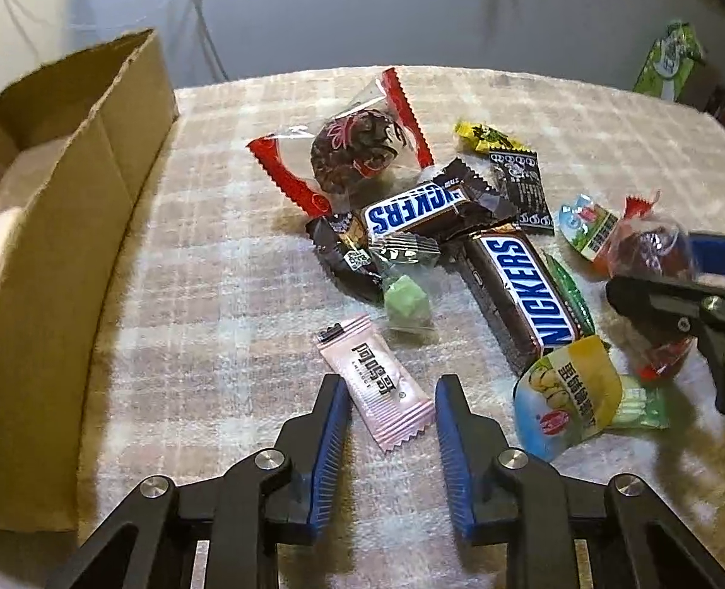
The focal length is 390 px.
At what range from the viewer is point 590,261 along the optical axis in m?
0.162

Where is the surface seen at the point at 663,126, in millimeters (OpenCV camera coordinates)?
(272, -154, 251)

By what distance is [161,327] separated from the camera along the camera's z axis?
138 mm

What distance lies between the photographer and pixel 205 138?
0.666 ft

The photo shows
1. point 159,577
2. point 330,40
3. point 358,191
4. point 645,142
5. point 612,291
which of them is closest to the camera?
point 159,577

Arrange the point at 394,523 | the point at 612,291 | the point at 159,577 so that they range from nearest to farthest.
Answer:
1. the point at 159,577
2. the point at 394,523
3. the point at 612,291

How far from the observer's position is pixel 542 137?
0.707 feet

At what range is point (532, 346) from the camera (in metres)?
0.121

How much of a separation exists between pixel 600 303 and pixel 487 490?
119 millimetres

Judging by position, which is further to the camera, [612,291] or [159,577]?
[612,291]

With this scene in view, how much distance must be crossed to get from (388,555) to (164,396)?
0.302ft

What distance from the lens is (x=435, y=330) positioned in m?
0.142

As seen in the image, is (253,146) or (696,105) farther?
(696,105)

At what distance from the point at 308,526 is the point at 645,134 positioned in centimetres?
34.5

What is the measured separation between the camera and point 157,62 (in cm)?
17.1

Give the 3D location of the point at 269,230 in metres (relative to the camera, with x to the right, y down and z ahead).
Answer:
(-0.041, -0.028, 0.166)

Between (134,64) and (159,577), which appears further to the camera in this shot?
(134,64)

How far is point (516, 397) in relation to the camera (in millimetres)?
114

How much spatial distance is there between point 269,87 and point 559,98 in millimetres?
220

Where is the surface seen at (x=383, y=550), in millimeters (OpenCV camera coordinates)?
(5, 76, 98)

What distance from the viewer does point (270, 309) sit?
14.5 centimetres

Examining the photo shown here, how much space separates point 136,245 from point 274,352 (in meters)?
0.090

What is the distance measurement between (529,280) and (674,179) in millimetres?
198
